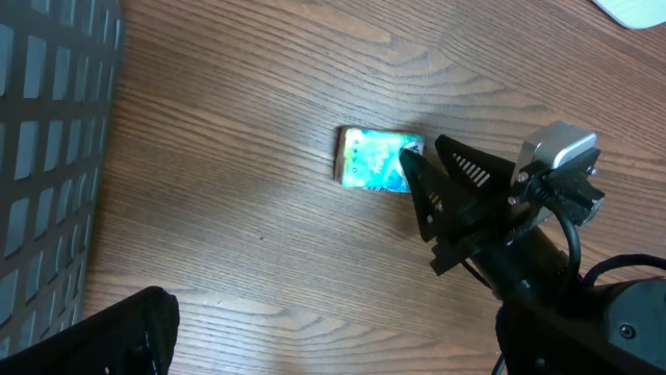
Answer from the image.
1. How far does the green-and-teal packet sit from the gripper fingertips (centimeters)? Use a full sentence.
From the end effector fingertips to the green-and-teal packet it is 21.4 cm.
